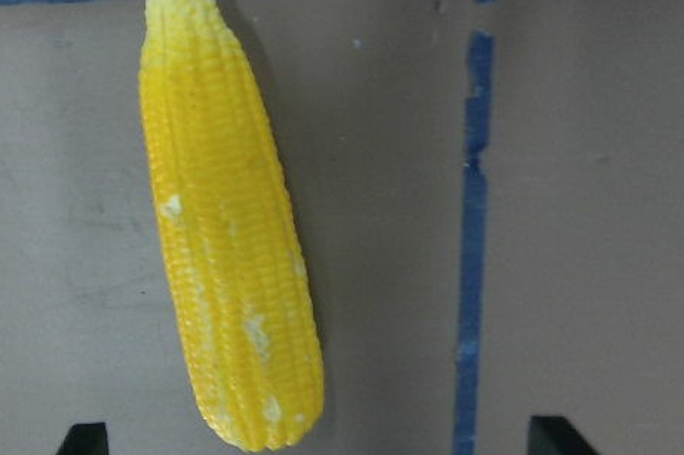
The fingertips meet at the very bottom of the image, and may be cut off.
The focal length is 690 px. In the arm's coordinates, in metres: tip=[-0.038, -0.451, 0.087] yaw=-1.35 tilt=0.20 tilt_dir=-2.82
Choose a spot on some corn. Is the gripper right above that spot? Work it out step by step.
Corn: pixel (233, 261)
Going straight down, the gripper lands at: (288, 274)
Error right in the image ≈ -0.020 m
Error up in the image ≈ 0.007 m
Image right, in the arm's axes = (cos(yaw), sin(yaw)) = (cos(-1.35), sin(-1.35)) = (0.219, -0.976)
Image up, in the arm's axes = (-sin(yaw), cos(yaw)) = (0.976, 0.219)
Move = error right × image right + error up × image up = -0.020 × (0.219, -0.976) + 0.007 × (0.976, 0.219) = (0.002, 0.021) m
Goal = tip + move = (-0.038, -0.451) + (0.002, 0.021) = (-0.036, -0.430) m
Distance to move = √(0.002² + 0.021²) = 0.021 m
Lined up (within 0.02 m)? 0.021 ≥ 0.02, so no
